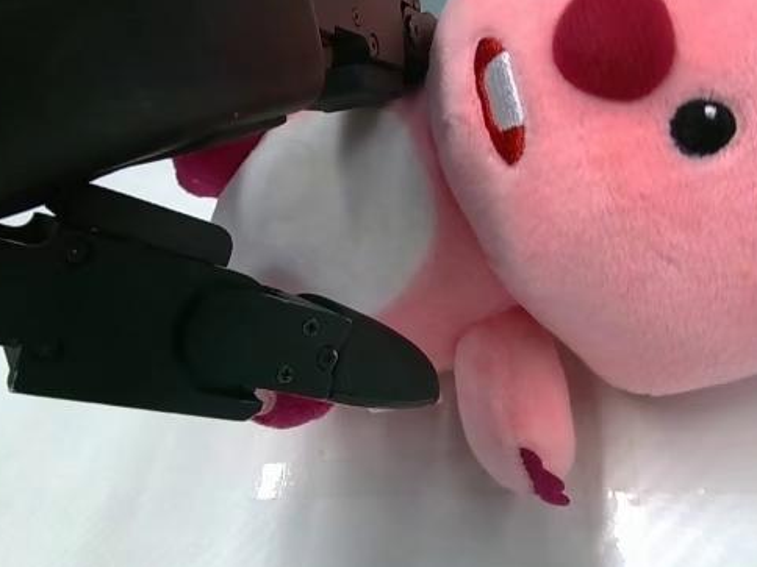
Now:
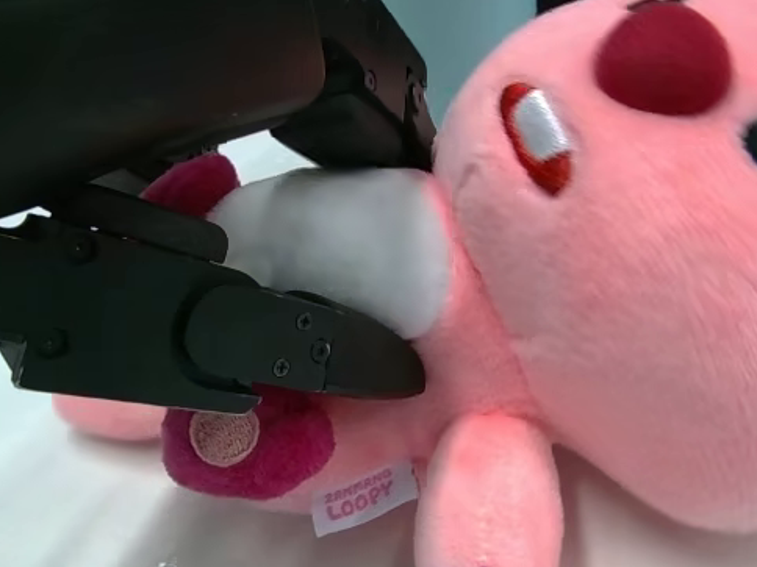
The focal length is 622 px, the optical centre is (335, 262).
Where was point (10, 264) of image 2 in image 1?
on the gripper
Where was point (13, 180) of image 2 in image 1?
on the gripper
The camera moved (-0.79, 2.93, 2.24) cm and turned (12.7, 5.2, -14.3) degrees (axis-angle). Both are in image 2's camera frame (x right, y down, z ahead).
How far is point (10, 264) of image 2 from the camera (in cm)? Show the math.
Match in image 1: it moves with the camera, so can't triangulate
Depth ≈ 7.9 cm
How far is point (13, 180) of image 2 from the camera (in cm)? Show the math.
Match in image 1: it moves with the camera, so can't triangulate
Depth ≈ 6.3 cm
